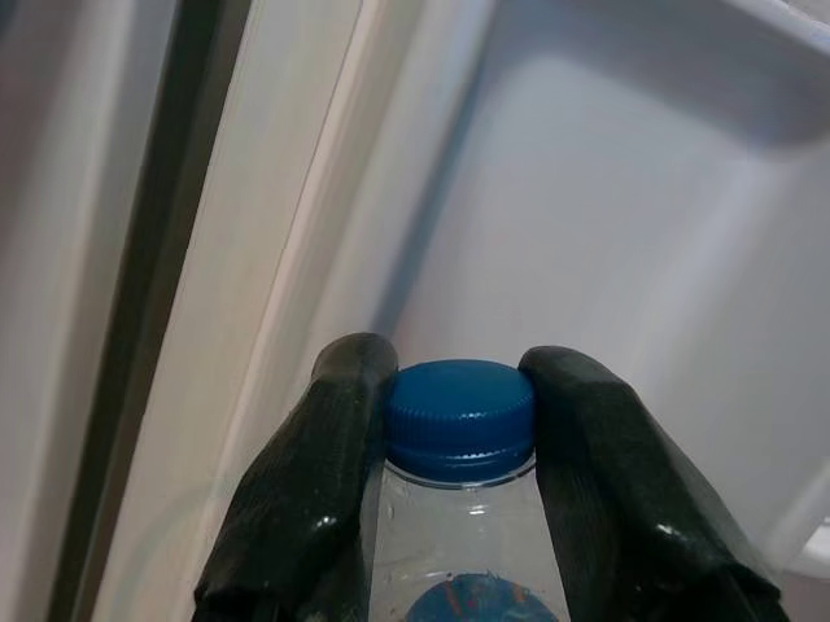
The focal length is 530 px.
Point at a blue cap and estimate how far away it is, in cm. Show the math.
Location: (461, 415)
Edges: (388, 422), (533, 422)
Apparent size = 533 - 388 = 145 px
True size ≈ 2.4 cm
Distance = focal length · true size / apparent size = 530 · 2.4 / 145 = 8.8 cm
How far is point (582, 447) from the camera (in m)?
0.068
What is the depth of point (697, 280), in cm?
17.6
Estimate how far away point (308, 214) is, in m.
0.138
